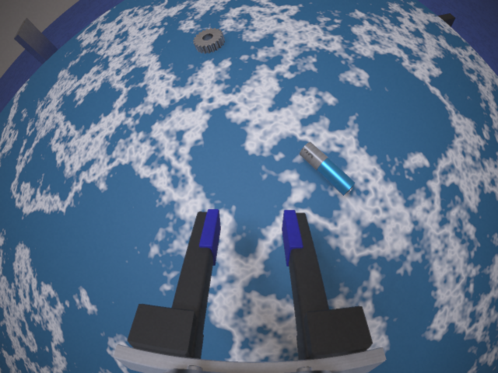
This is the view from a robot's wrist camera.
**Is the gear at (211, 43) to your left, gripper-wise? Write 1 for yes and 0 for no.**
1

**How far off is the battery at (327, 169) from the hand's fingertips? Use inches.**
3.1in

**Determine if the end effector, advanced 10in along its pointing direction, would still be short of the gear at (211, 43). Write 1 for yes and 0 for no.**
0

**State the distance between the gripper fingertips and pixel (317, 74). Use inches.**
6.7in

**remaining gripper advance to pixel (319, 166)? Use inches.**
2.1in

